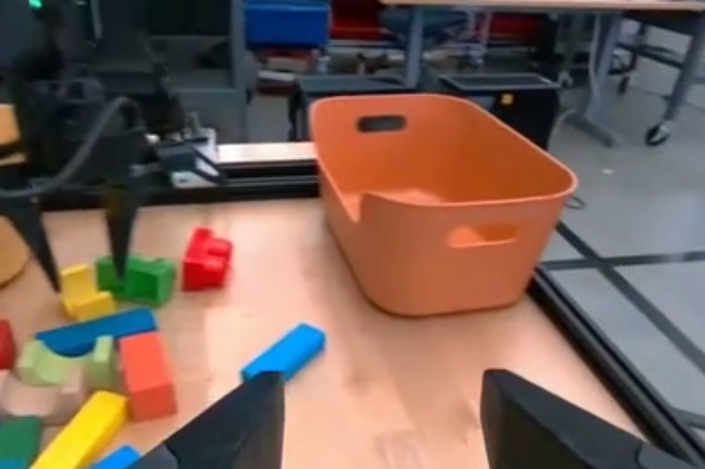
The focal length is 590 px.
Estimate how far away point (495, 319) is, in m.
0.52
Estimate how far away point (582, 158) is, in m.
3.05
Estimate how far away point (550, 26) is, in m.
3.93
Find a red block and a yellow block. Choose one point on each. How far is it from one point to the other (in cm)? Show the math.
Red block: pixel (211, 248), depth ≈ 54.7 cm
Yellow block: pixel (82, 439), depth ≈ 37.2 cm
Difference across the image ≈ 14.2 cm
Depth difference = 54.7 - 37.2 = 17.5 cm
Distance = sqrt(difference across the image^2 + depth difference^2) = sqrt(14.2^2 + 17.5^2) = 22.5 cm
